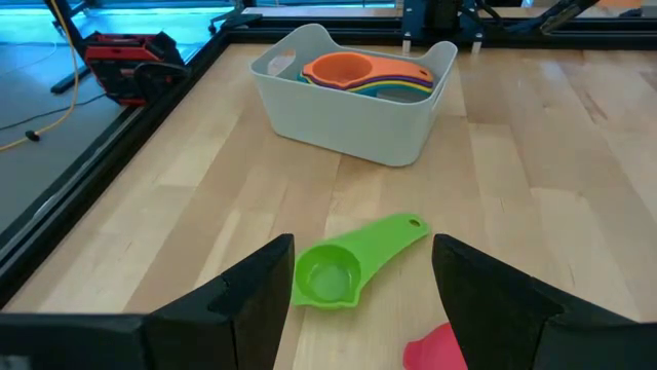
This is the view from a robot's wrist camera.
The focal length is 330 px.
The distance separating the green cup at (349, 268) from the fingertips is 150 millimetres.
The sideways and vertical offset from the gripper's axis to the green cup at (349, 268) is 3 millimetres to the right and 89 millimetres down.
